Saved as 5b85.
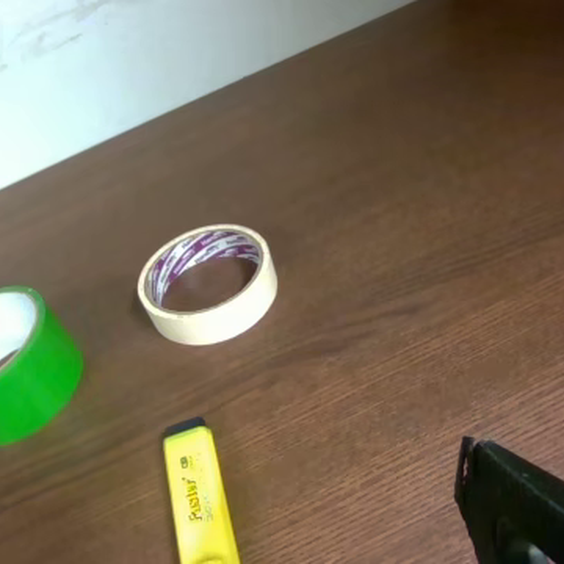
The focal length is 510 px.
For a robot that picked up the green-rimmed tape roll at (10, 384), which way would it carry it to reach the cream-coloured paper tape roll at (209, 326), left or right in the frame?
right

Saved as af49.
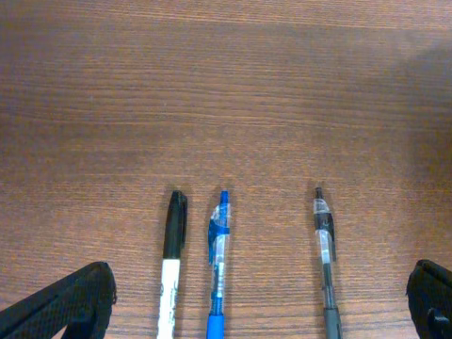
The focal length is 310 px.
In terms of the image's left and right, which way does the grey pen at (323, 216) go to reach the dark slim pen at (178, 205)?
left

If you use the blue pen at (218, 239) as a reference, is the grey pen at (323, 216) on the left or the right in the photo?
right

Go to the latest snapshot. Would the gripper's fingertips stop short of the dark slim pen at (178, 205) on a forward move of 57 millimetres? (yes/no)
yes

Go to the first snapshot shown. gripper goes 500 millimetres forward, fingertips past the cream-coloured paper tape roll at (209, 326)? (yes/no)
yes

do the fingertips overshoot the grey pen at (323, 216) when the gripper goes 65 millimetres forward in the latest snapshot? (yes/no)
no

